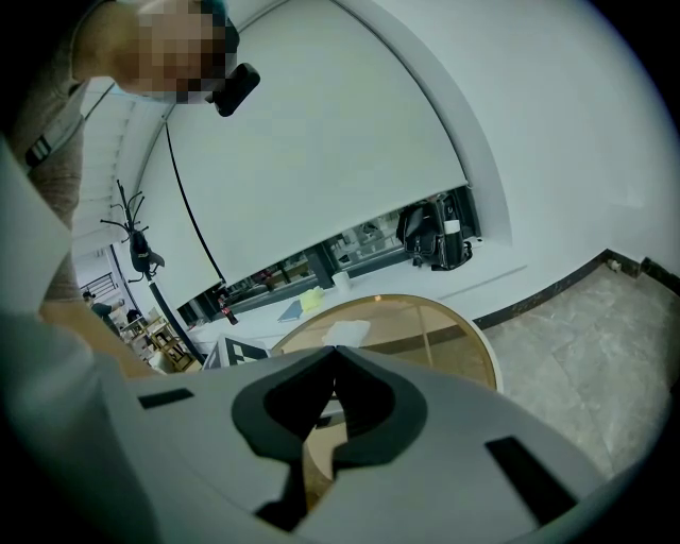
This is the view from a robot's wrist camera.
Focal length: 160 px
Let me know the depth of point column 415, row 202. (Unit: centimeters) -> 66.4 cm.
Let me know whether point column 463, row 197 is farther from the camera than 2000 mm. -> No
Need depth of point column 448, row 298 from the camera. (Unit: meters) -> 0.585 m, roughly.
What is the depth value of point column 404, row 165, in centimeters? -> 61.1 cm from the camera.
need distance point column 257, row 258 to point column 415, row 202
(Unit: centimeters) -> Roughly 98.7 cm.
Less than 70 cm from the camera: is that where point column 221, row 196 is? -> No
